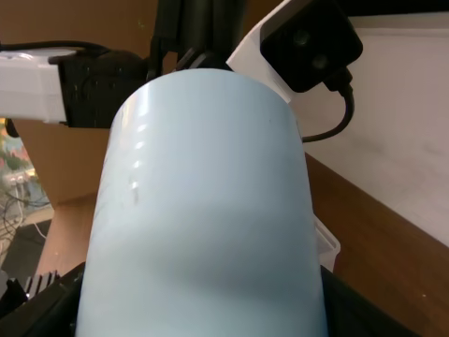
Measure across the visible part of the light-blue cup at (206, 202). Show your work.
Physical size ≈ 6.1 cm
Edges: (96, 202), (311, 202)
Size in the image = 311 − 96 = 215 px
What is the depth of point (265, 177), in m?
0.078
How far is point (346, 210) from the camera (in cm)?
69.8
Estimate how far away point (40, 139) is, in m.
0.865
